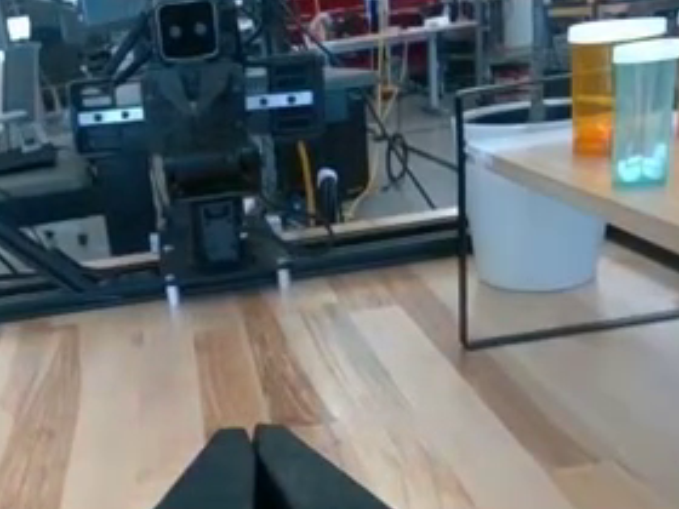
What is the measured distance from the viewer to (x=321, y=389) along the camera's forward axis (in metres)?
0.54

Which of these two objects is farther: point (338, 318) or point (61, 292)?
point (61, 292)

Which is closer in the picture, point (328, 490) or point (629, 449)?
point (328, 490)

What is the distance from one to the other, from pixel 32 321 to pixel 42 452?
10.72 inches

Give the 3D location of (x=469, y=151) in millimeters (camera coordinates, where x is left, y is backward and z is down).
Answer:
(-80, -546, -66)

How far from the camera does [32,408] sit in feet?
1.76

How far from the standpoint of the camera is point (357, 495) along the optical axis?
0.08 m

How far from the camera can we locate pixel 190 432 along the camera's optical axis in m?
0.49

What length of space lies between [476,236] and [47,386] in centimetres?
38.0

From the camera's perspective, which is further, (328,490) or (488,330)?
(488,330)

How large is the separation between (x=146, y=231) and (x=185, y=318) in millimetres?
494

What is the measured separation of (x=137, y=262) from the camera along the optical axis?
0.83 metres

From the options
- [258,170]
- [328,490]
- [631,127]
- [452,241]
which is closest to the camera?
[328,490]

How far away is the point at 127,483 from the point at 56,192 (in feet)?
2.38

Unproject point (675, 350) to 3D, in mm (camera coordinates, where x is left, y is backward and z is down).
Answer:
(-217, -569, 65)

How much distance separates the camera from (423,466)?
1.459 ft

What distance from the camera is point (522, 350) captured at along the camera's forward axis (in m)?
0.58

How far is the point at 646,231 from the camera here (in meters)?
0.36

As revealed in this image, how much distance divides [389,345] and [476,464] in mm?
174

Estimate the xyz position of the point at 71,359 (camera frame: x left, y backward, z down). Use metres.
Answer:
(0.222, -0.622, 0.087)

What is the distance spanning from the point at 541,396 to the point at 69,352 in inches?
14.57

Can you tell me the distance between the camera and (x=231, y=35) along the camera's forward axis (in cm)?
59.6

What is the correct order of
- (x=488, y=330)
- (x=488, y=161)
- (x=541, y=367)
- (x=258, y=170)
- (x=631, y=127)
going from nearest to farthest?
(x=631, y=127)
(x=488, y=161)
(x=541, y=367)
(x=488, y=330)
(x=258, y=170)
